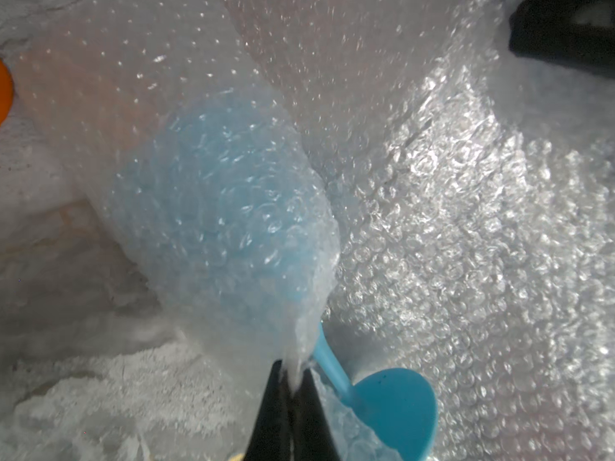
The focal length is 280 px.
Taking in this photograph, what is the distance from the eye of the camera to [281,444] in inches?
2.48

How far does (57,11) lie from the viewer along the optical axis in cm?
17.9

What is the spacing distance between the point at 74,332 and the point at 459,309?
210 millimetres

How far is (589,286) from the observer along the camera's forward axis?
13.8cm

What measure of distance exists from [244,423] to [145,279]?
0.099 m

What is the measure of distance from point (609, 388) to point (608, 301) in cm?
4.2

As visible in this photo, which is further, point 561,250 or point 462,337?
point 462,337

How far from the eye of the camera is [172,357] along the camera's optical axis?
162mm

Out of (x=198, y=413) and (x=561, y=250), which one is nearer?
(x=561, y=250)

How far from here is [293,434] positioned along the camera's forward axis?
0.219ft

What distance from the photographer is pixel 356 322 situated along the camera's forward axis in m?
0.166

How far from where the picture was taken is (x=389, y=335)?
0.536ft

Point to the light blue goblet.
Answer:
(219, 209)

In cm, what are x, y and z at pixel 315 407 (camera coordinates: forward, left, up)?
(7.4, -0.2, -4.3)

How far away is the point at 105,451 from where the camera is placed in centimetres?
14.4

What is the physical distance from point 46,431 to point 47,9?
242 millimetres

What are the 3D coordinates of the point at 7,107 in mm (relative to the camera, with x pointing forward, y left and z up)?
(161, 183, 70)
